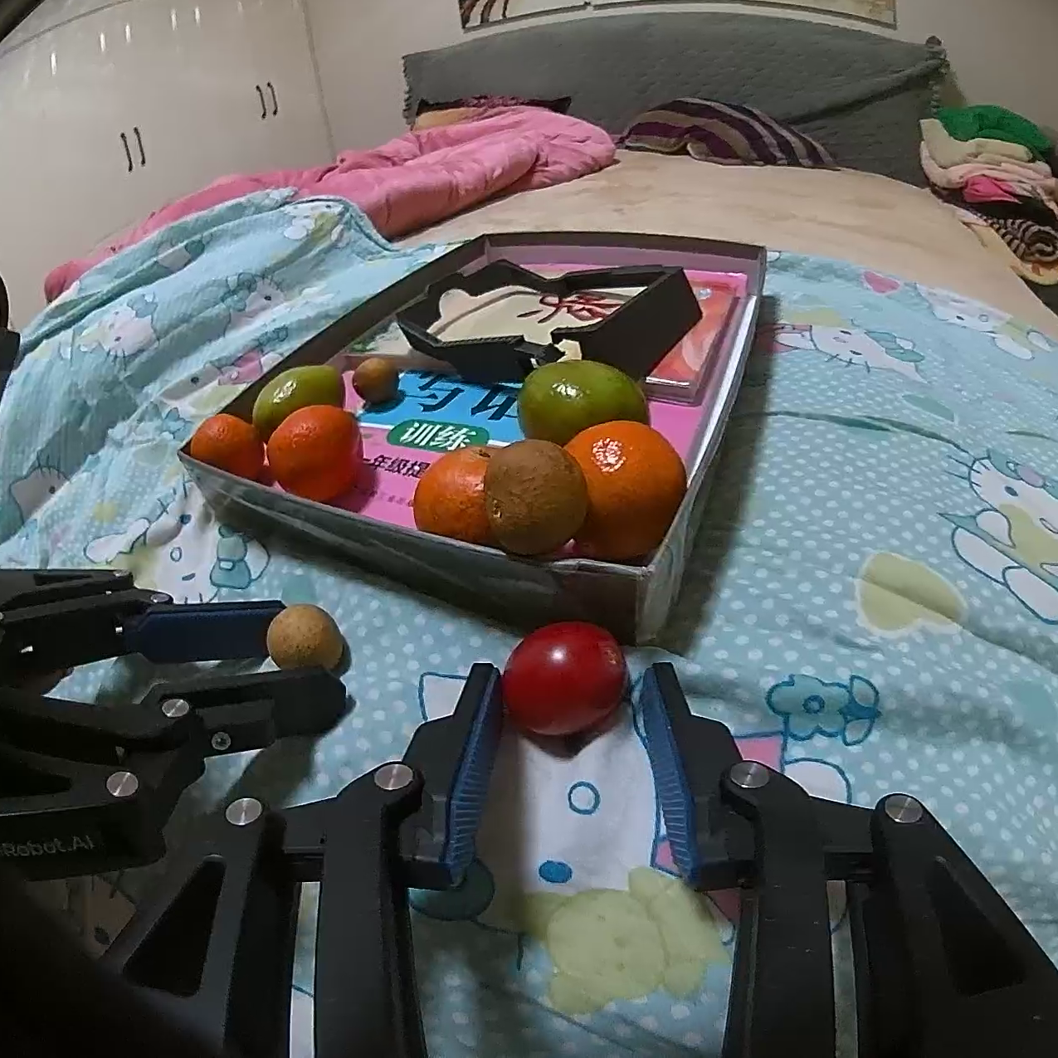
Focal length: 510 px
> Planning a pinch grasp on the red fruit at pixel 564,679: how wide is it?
29 mm
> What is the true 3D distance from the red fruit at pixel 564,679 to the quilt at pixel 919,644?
96 mm
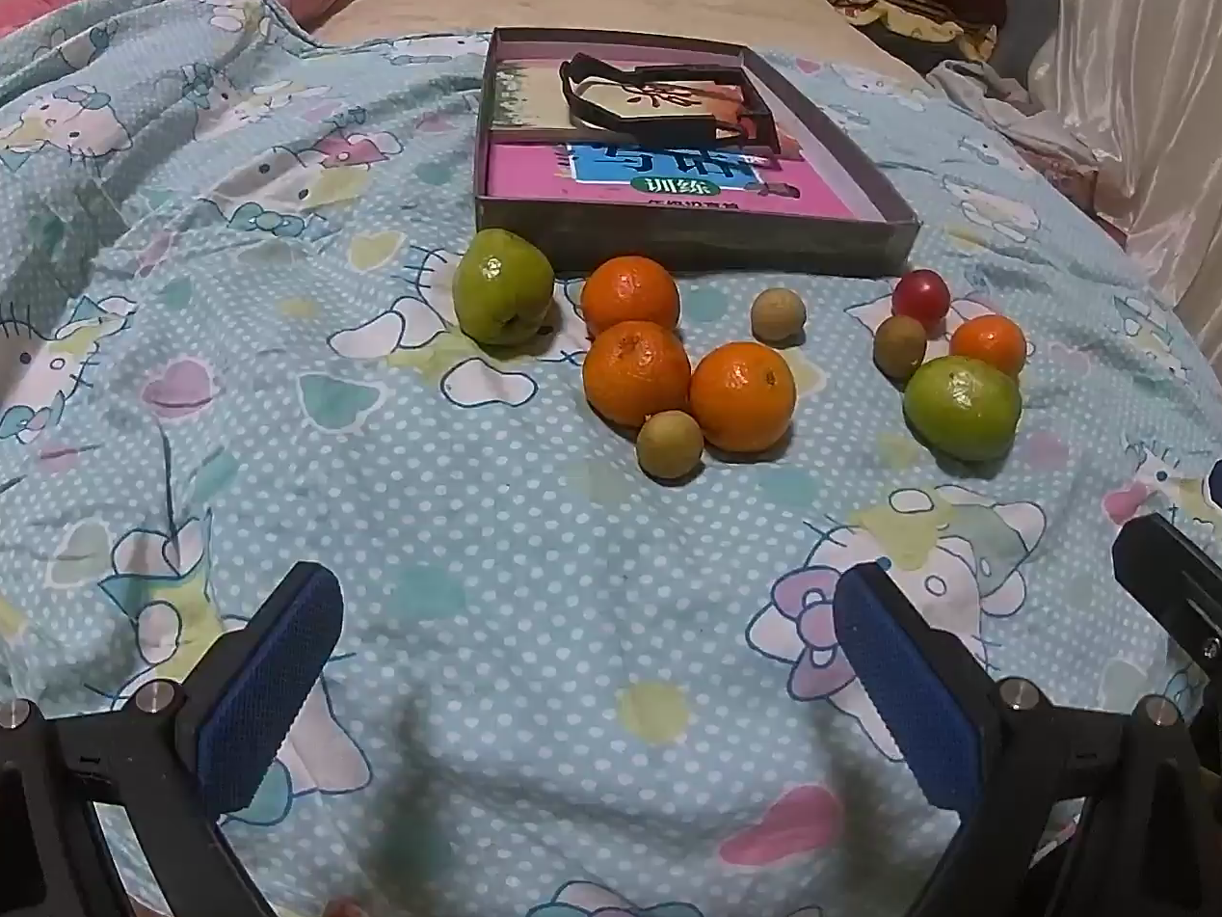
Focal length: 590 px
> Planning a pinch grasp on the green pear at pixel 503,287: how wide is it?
39 mm
